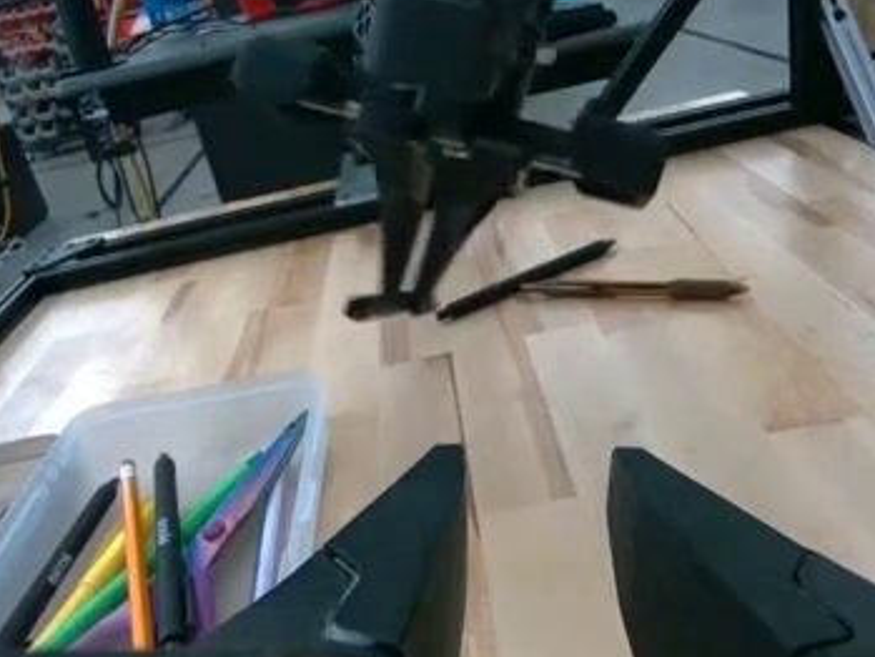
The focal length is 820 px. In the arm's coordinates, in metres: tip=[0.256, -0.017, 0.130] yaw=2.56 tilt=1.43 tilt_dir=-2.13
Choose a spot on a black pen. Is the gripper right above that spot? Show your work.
Black pen: pixel (31, 608)
Going straight down, the gripper lands: below the picture
Error right in the picture ≈ -0.220 m
Error up in the picture ≈ 0.153 m
Picture right, in the arm's axes = (cos(yaw), sin(yaw)) = (cos(2.56), sin(2.56)) = (-0.836, 0.549)
Picture up, in the arm's axes = (-sin(yaw), cos(yaw)) = (-0.549, -0.836)
Move = error right · picture right + error up · picture up = -0.220 · (-0.836, 0.549) + 0.153 · (-0.549, -0.836) = (0.100, -0.249) m
Target = tip + move = (0.256, -0.017) + (0.100, -0.249) = (0.356, -0.266) m
Distance to move = √(0.100² + (-0.249)²) = 0.268 m
Lined up (within 0.02 m)? 0.268 ≥ 0.02, so no
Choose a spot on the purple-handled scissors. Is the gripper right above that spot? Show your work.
Purple-handled scissors: pixel (209, 545)
Going straight down, the gripper lands: below the picture
Error right in the picture ≈ -0.156 m
Error up in the picture ≈ 0.186 m
Picture right, in the arm's axes = (cos(yaw), sin(yaw)) = (cos(2.56), sin(2.56)) = (-0.836, 0.549)
Picture up, in the arm's axes = (-sin(yaw), cos(yaw)) = (-0.549, -0.836)
Move = error right · picture right + error up · picture up = -0.156 · (-0.836, 0.549) + 0.186 · (-0.549, -0.836) = (0.028, -0.241) m
Target = tip + move = (0.256, -0.017) + (0.028, -0.241) = (0.284, -0.258) m
Distance to move = √(0.028² + (-0.241)²) = 0.243 m
Lined up (within 0.02 m)? 0.243 ≥ 0.02, so no
